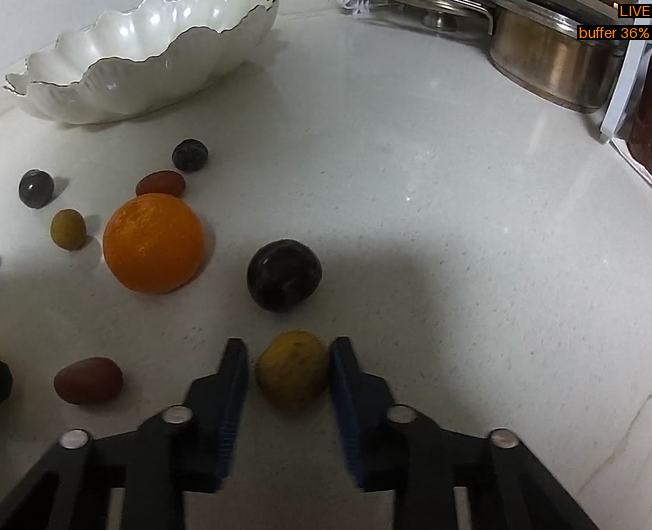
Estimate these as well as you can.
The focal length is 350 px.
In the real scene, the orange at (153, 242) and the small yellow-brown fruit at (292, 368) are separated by 7.3 cm, point to point.
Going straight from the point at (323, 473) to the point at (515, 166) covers 21.5 cm.
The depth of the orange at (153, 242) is 12.5 cm.
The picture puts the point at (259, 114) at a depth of 23.7 cm.
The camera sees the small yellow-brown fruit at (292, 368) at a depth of 10.4 cm.
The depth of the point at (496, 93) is 27.8 cm.
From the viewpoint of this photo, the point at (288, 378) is 10.4 cm away.
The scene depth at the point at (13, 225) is 17.2 cm.
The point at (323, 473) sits 10.6 cm from the camera.
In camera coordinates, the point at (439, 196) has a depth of 18.7 cm.
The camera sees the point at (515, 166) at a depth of 20.9 cm.
